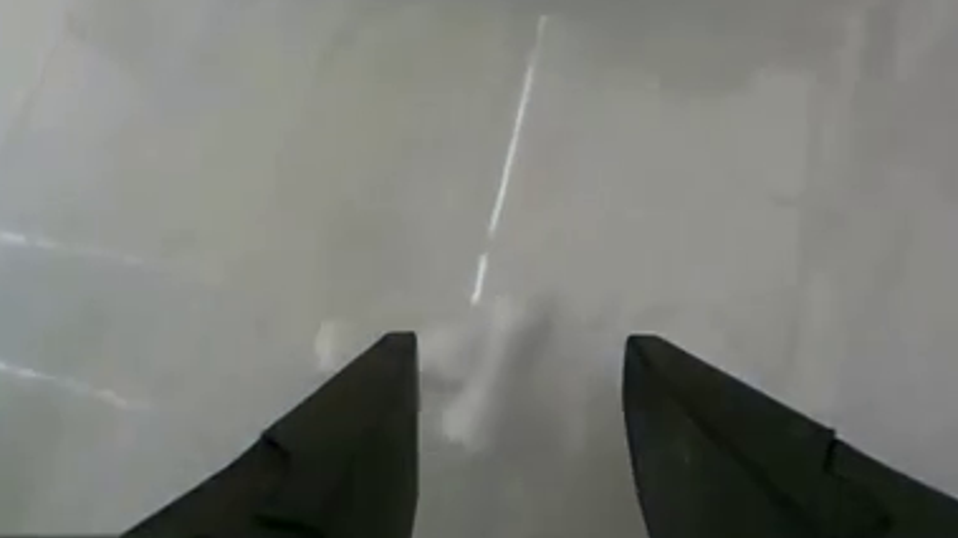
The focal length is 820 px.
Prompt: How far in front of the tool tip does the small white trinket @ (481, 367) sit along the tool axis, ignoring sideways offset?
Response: 0.6 inches

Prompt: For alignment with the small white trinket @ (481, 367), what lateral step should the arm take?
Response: Left: 0.2 inches

